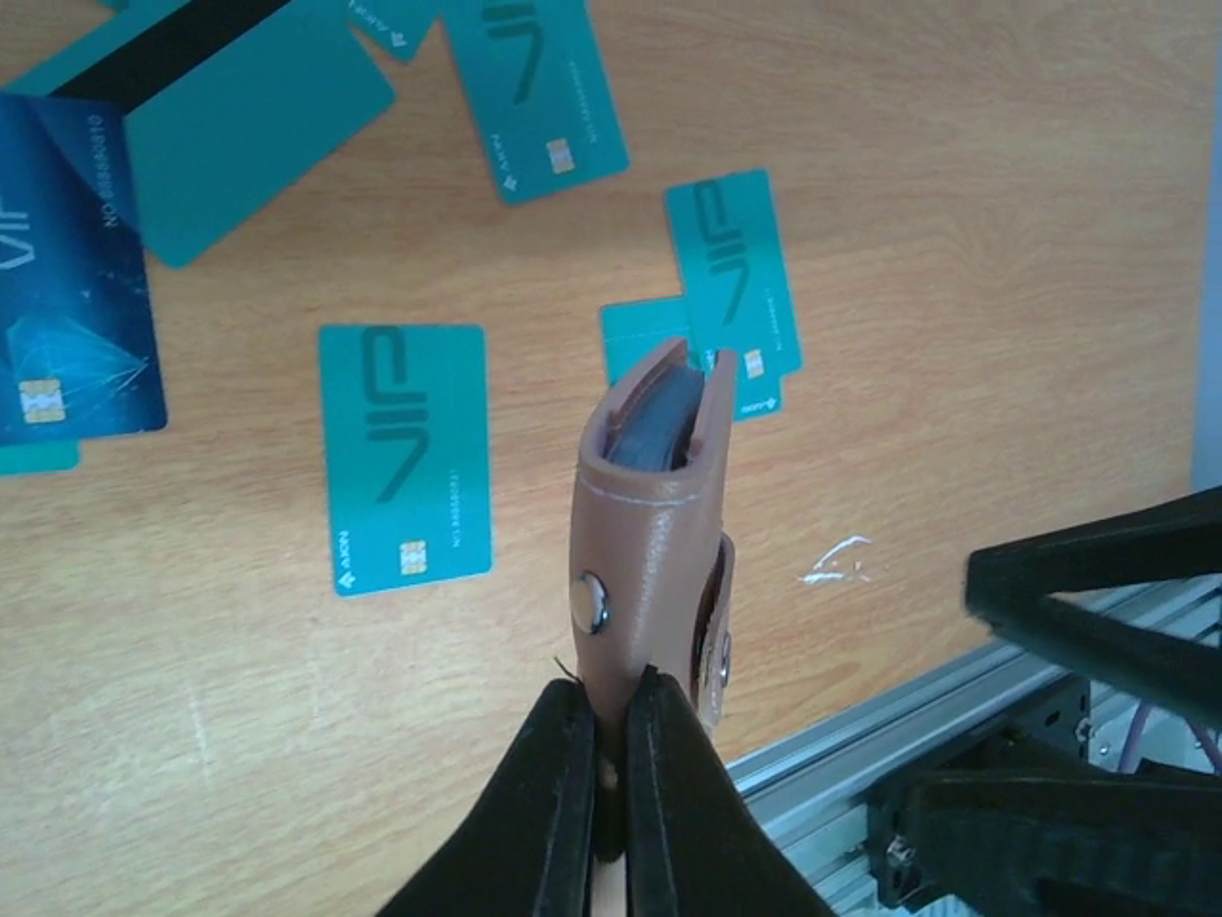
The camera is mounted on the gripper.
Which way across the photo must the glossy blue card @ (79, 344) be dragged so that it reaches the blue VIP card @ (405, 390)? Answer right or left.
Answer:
right
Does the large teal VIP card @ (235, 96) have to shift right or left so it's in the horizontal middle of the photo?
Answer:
right
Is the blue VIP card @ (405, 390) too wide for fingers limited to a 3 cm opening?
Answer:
yes
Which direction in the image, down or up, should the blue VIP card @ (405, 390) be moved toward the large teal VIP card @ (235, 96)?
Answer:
up
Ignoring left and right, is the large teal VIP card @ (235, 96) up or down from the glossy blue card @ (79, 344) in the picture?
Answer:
up
